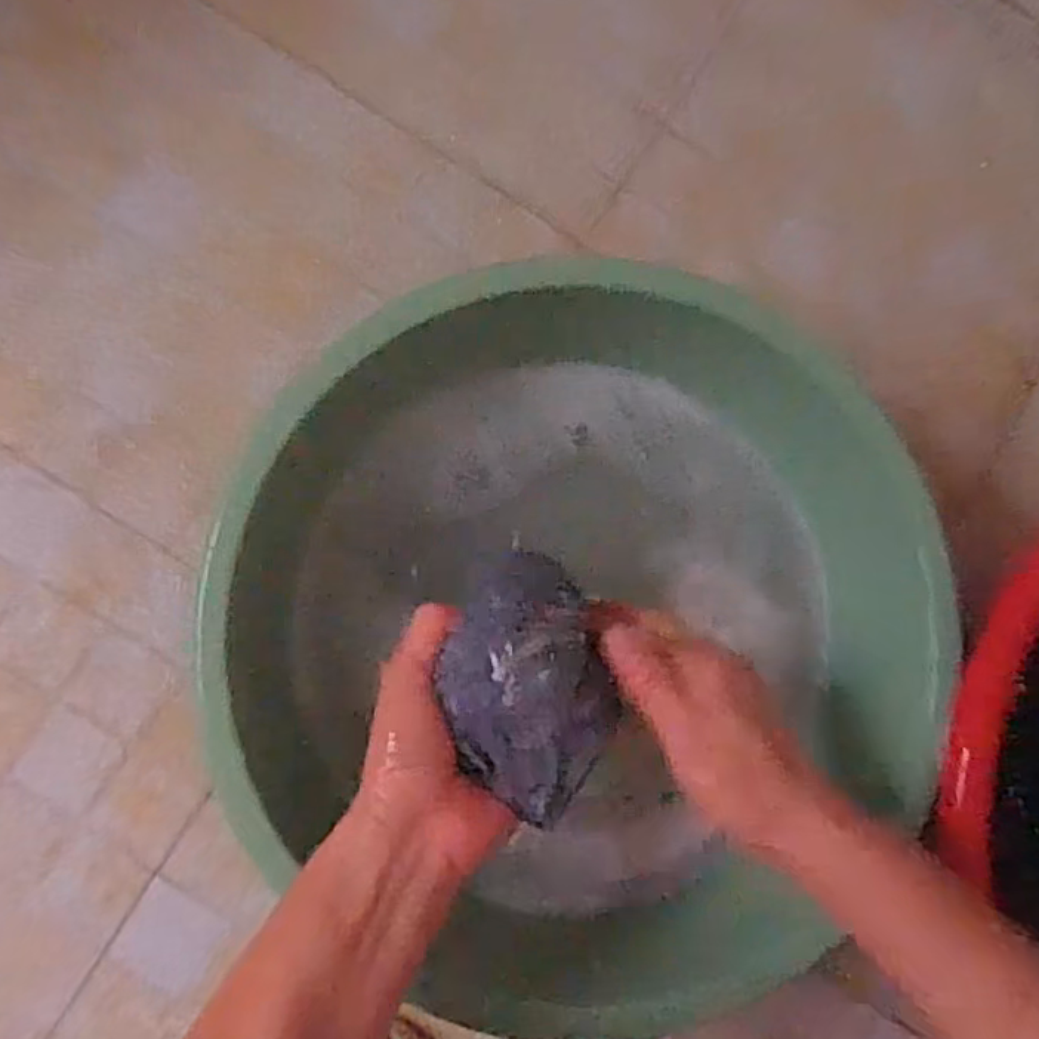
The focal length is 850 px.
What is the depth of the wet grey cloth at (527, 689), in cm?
35.9
